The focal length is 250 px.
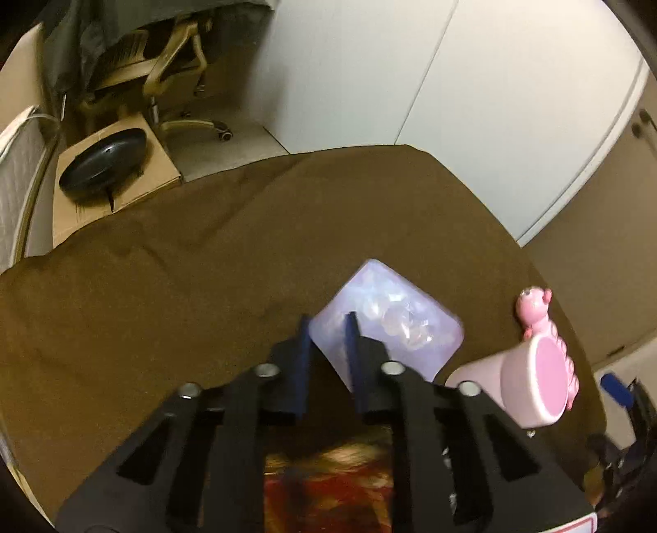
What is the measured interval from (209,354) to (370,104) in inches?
27.01

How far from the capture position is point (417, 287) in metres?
0.164

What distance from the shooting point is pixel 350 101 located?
0.622 m

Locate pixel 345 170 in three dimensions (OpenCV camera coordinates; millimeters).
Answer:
(17, -82, 214)

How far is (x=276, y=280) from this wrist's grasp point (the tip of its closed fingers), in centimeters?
3.7

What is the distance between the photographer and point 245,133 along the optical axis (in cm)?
105.2

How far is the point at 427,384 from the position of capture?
0.224 feet

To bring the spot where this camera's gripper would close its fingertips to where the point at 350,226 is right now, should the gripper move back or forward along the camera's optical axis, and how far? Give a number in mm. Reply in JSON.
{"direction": "forward", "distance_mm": 45}

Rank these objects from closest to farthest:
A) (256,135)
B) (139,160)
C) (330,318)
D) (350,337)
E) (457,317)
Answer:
(350,337)
(330,318)
(457,317)
(139,160)
(256,135)

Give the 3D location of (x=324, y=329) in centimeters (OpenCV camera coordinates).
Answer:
(-0.1, 3.4, 12.5)

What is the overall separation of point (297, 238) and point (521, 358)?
142 millimetres

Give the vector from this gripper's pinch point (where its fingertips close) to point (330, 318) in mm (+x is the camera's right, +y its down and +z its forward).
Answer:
(3, -5, -2)

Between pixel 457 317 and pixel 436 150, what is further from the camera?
pixel 436 150

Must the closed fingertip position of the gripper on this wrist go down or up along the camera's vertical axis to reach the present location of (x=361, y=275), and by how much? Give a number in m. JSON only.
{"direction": "up", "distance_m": 0.027}

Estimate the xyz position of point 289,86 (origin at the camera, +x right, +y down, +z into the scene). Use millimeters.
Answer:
(-142, -691, 808)

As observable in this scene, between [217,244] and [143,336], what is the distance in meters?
0.068

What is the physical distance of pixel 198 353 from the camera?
0.102 meters

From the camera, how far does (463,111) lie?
389 mm

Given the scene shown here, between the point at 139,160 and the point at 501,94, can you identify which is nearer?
the point at 501,94

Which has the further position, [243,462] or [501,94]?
[501,94]

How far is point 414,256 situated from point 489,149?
0.395 meters

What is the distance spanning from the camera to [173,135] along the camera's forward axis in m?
0.891

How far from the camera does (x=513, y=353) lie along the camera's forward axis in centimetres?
9.3

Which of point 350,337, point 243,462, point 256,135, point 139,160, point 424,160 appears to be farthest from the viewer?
point 256,135

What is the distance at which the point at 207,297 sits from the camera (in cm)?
11.8

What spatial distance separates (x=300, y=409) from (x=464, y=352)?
13.2 centimetres

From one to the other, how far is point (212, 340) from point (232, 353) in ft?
0.039
